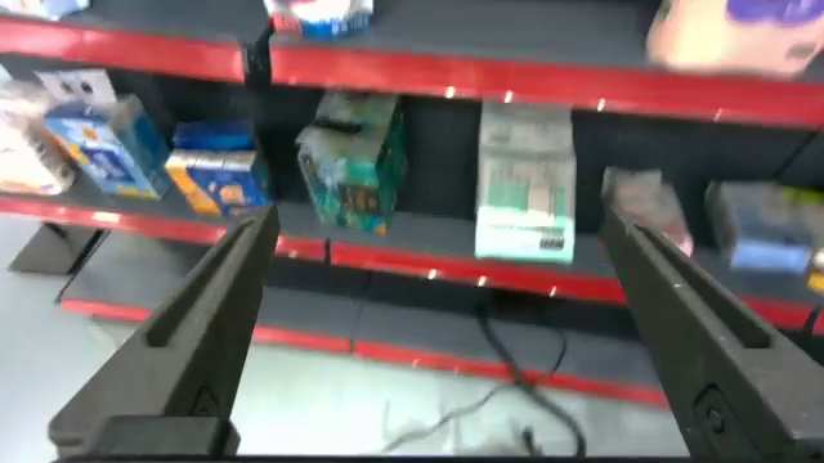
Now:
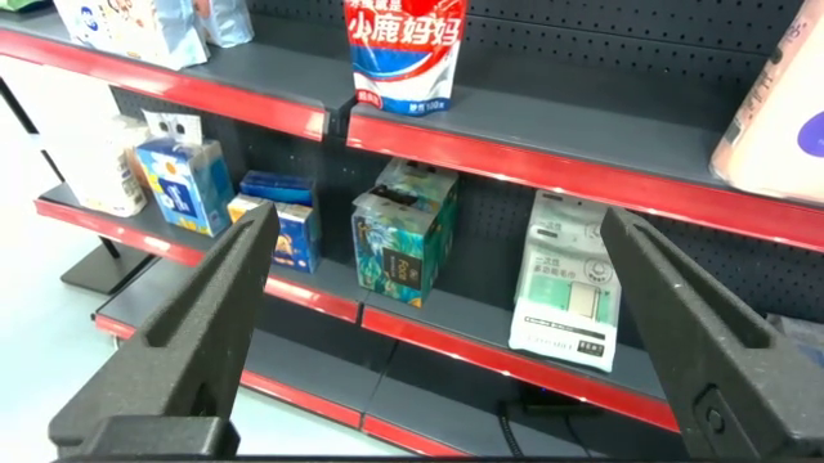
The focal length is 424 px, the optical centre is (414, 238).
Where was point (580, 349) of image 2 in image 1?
[541, 246]
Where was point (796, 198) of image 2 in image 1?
[728, 72]
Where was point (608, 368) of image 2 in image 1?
[569, 259]
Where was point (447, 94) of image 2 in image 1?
[369, 7]
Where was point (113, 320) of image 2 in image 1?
[82, 301]
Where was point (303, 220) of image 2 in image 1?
[248, 166]
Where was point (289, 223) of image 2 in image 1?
[235, 173]
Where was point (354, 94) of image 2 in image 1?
[269, 22]
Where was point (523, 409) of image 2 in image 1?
[498, 307]
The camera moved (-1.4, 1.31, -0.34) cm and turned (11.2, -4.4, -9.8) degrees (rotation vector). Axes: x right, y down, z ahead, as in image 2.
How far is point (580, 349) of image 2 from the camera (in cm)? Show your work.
Match in image 1: (541, 246)
Lens distortion: small
Without the rotation = (541, 246) rotated by (-11.2, 4.4, 9.8) degrees = (571, 357)
Parallax in x = 571 - 580 = -9 px, too small to triangulate
Estimated depth ~ 70.3 cm
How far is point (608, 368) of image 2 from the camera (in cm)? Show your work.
Match in image 1: (569, 259)
Lens distortion: small
Without the rotation = (569, 259) rotated by (-11.2, 4.4, 9.8) degrees = (600, 377)
Parallax in y = 377 - 368 = 9 px, too small to triangulate
Estimated depth ~ 69.4 cm
